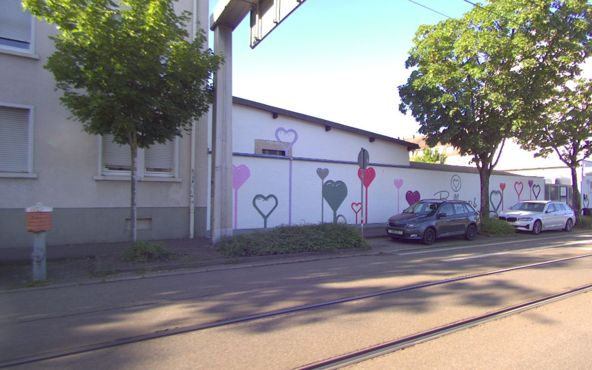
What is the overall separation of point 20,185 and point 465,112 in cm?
1531

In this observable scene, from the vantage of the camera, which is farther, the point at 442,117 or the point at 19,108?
the point at 442,117

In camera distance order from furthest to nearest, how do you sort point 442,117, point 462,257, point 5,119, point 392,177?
point 392,177
point 442,117
point 5,119
point 462,257

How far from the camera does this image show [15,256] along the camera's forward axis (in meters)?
7.67

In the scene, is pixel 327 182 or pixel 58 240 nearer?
pixel 58 240

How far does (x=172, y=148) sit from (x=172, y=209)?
6.28ft

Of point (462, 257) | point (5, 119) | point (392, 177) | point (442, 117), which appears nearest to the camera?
point (462, 257)

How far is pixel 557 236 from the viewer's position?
13347 mm

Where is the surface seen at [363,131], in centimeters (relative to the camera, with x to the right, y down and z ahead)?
(304, -231, 1543)

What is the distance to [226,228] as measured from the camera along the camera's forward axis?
962 centimetres

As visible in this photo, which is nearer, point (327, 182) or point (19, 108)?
point (19, 108)

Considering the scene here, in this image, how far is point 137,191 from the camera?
413 inches

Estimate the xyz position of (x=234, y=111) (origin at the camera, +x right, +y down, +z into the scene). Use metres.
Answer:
(-2.24, -2.59, 12.48)

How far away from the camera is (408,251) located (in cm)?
959

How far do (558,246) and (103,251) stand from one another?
12732mm

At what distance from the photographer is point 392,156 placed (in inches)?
657

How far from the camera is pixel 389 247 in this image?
10672 mm

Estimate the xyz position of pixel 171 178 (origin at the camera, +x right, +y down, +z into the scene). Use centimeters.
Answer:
(-402, -19, 1097)

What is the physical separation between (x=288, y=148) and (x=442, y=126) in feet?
24.4

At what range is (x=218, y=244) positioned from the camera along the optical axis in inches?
352

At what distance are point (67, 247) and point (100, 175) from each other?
2.12 meters

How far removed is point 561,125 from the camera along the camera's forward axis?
17.3 m

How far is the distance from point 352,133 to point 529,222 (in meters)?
8.87
